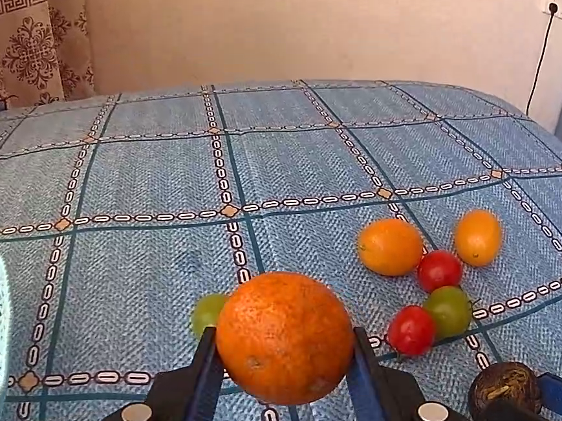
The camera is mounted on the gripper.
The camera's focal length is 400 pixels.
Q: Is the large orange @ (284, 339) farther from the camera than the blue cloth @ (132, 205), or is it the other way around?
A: blue cloth
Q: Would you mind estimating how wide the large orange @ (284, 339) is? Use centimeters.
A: 3.7
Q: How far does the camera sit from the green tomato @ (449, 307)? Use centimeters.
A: 20.7
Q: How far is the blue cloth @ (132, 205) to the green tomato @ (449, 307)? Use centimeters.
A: 23.1
